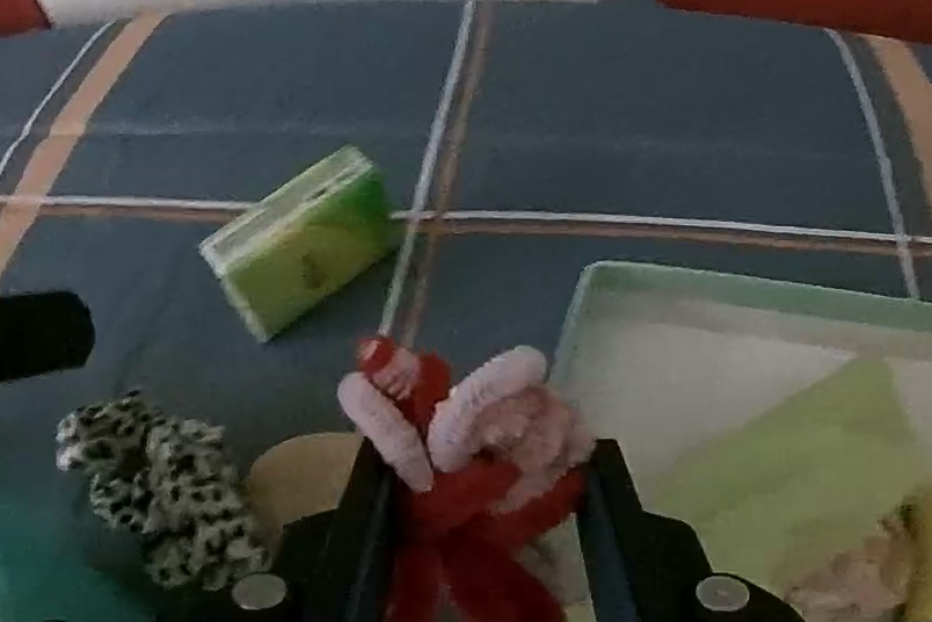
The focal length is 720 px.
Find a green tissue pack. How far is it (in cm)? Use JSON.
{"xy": [317, 230], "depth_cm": 23.6}
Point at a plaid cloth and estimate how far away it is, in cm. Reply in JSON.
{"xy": [541, 140], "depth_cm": 30.5}
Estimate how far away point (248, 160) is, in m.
0.311
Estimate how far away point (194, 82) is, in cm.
34.8
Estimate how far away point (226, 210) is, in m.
0.295
